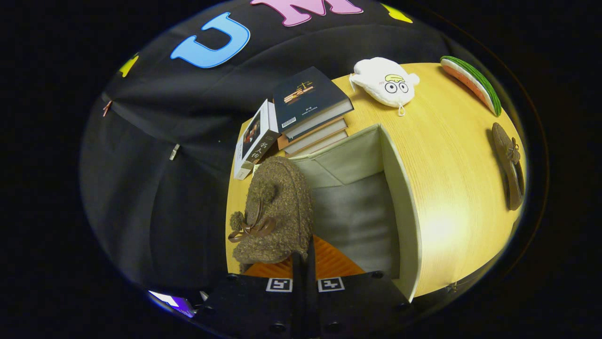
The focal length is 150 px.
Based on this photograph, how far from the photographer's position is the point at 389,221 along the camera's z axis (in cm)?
24.4

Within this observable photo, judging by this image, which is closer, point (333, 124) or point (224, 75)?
point (333, 124)

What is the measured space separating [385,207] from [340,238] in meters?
0.115

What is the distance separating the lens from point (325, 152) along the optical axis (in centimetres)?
18.9

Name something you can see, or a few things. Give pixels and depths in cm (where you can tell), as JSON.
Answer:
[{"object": "brown fuzzy shoe", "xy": [275, 207]}, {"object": "open storage box", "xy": [400, 188]}, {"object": "small carton", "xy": [256, 139], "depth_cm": 38.5}, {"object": "watermelon-slice toy", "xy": [472, 82]}, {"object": "white plush toy", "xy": [385, 82], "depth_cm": 26.1}, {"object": "wooden table", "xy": [451, 155]}]

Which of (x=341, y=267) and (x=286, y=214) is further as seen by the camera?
(x=286, y=214)

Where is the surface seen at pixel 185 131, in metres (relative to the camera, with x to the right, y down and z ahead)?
(-0.655, -0.278, 0.619)

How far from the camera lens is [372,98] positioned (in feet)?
1.226

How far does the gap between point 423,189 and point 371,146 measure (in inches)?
7.05

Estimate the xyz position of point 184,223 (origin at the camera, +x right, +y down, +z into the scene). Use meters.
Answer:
(-0.659, 0.298, 0.607)

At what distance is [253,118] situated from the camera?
47.5 centimetres

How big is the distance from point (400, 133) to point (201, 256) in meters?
1.082

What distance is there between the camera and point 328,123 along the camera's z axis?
30.5cm

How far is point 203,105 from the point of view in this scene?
0.539 m

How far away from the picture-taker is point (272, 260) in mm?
93

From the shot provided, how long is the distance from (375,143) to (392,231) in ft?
0.613

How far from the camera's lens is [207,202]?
2.509 ft

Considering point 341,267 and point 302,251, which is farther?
point 302,251
